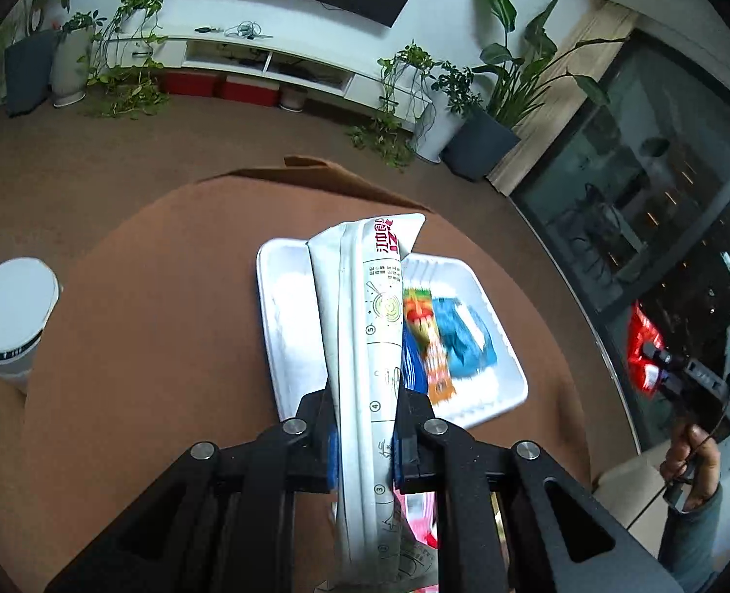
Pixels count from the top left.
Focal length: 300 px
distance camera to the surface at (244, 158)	113.4 centimeters
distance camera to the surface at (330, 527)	18.0 centimeters
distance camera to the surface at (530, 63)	142.4 centimeters
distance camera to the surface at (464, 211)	175.5 centimeters
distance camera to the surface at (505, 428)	30.8 centimeters
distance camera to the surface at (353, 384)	9.6 centimeters
